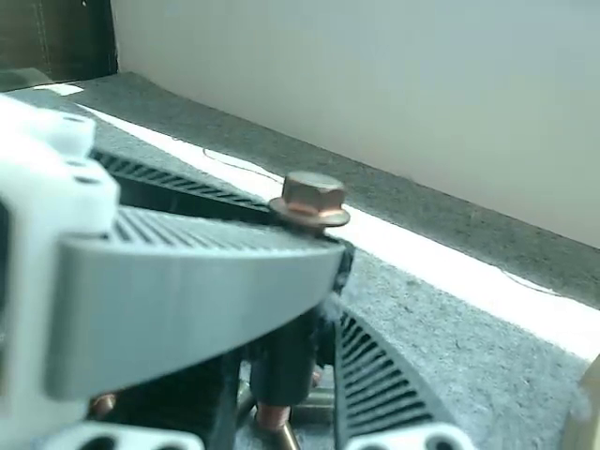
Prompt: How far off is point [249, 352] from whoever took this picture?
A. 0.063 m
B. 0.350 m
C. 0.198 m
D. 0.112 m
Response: D

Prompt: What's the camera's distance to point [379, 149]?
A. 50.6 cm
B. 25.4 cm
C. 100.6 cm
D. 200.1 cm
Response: A

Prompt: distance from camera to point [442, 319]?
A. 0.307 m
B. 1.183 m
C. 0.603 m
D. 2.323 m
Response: A

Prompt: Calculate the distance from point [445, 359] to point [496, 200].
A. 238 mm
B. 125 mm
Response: A

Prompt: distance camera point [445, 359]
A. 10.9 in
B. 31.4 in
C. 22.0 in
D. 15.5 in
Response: A

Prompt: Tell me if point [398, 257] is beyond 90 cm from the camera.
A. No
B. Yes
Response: A

